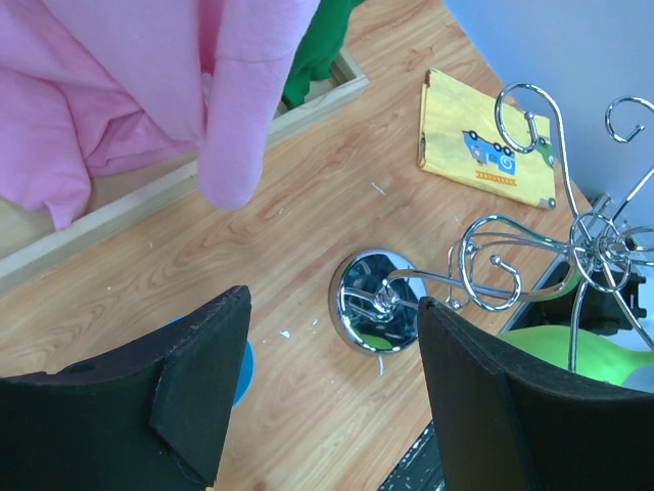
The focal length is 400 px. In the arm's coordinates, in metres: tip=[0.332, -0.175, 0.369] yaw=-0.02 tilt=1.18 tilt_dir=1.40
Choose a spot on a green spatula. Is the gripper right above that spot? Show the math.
Green spatula: pixel (603, 360)
Spot straight below the gripper: (229, 341)
Gap right in the image ≈ 0.262 m
Gap up in the image ≈ -0.017 m
Image right, in the arm's axes = (cos(yaw), sin(yaw)) = (cos(-0.02), sin(-0.02)) = (1.000, -0.020)
Image up, in the arm's axes = (-sin(yaw), cos(yaw)) = (0.020, 1.000)
Move = gap right × image right + gap up × image up = 0.262 × (1.000, -0.020) + (-0.017) × (0.020, 1.000) = (0.262, -0.022) m
Goal = tip + move = (0.332, -0.175) + (0.262, -0.022) = (0.594, -0.197) m
Distance to move = √(0.262² + (-0.022)²) = 0.263 m
Lined up (within 0.02 m)? 0.263 ≥ 0.02, so no
